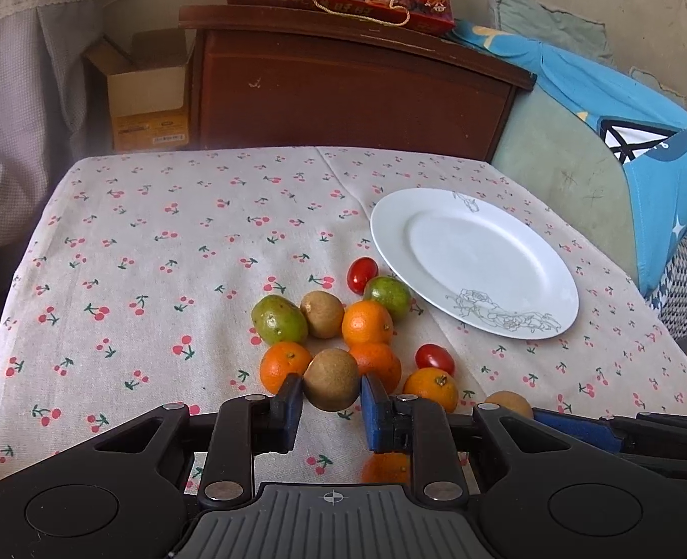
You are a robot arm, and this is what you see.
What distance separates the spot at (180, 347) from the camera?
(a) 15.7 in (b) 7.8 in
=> (b)
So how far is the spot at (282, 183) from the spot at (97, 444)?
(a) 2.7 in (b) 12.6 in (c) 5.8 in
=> (b)
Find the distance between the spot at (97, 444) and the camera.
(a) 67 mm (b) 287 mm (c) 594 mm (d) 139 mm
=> (a)
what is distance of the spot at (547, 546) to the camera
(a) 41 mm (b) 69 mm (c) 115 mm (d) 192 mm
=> (a)
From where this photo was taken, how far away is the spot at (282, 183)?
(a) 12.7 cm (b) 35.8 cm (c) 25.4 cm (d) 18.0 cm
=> (b)
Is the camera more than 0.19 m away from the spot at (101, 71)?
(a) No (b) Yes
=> (b)
